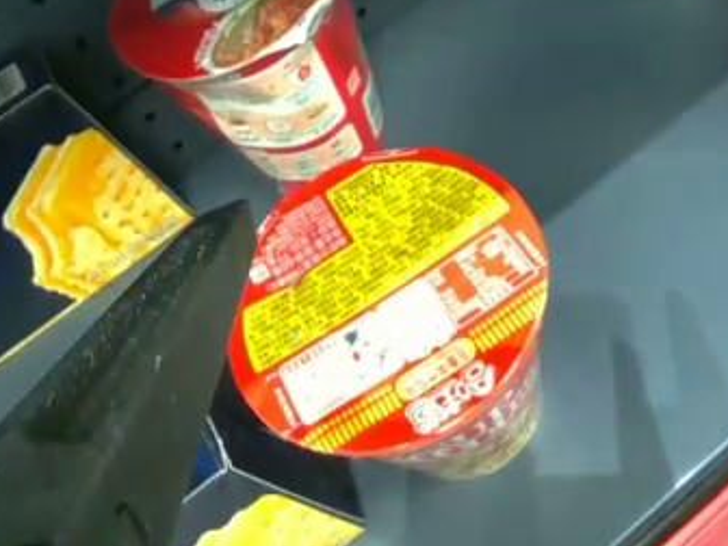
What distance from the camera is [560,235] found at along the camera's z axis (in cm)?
31.1

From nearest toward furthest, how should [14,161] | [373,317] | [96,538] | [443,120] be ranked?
[96,538] < [373,317] < [14,161] < [443,120]

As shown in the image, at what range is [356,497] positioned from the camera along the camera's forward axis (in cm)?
28.4

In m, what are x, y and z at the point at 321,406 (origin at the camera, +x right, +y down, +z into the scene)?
(-0.011, 0.036, 0.193)

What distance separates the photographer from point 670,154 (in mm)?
312

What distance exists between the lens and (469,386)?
0.18 meters

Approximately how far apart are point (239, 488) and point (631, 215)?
203mm

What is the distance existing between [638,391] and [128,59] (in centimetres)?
23.9

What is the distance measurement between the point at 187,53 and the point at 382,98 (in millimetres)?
126

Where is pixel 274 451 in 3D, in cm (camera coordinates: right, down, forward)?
(-2.8, 5.8, 23.6)

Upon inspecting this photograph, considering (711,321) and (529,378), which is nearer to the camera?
(529,378)

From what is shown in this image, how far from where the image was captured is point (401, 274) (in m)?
0.21

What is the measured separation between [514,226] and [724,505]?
140mm

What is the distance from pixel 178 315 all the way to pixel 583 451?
0.21m

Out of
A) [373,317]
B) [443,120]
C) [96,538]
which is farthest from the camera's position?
[443,120]

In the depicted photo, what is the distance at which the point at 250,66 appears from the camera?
10.93 inches

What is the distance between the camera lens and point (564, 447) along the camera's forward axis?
0.27 meters

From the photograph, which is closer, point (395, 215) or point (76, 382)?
point (76, 382)

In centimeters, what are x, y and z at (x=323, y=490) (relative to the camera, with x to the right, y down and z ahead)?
(-1.3, 7.7, 25.6)

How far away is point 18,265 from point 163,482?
291 mm

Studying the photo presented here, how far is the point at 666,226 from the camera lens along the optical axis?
0.30 m

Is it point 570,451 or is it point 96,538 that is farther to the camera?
point 570,451

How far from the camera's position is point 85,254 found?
1.197 ft
